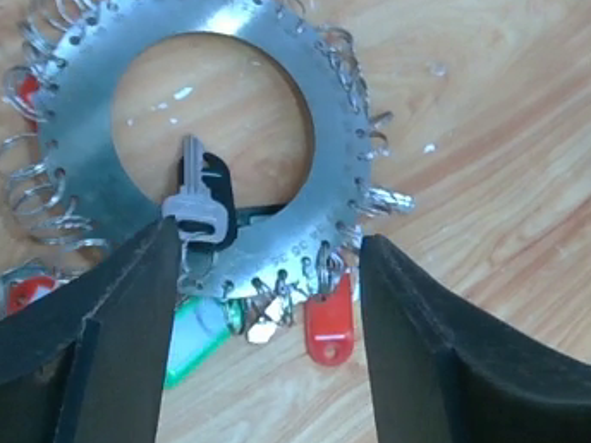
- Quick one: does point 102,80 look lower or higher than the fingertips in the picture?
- higher
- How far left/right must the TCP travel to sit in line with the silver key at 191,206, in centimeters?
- 3 centimeters left
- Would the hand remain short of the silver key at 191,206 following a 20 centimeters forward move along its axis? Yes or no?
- no
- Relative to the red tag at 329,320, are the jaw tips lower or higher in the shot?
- higher
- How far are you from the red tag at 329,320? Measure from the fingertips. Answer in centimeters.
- around 14 centimeters
